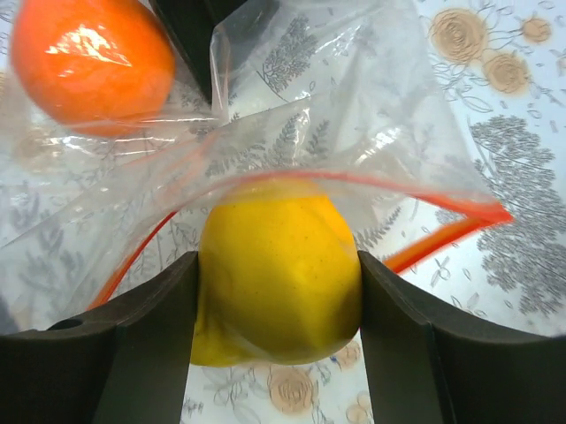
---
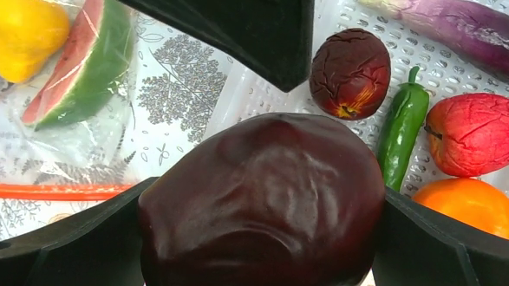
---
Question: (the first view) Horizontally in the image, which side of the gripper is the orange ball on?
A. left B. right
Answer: A

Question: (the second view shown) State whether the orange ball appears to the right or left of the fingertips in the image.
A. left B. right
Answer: B

